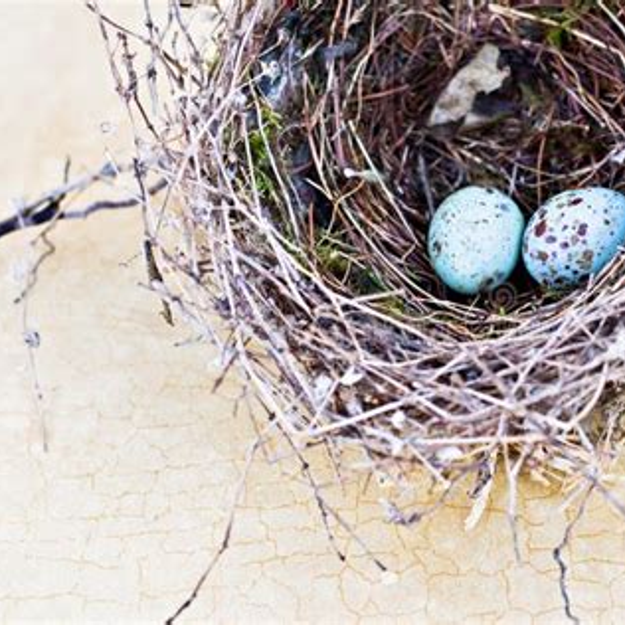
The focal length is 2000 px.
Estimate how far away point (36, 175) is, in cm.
43.9
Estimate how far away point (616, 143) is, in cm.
40.0
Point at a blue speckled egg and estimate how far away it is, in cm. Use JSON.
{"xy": [475, 240], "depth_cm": 38.7}
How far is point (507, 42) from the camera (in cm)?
40.9
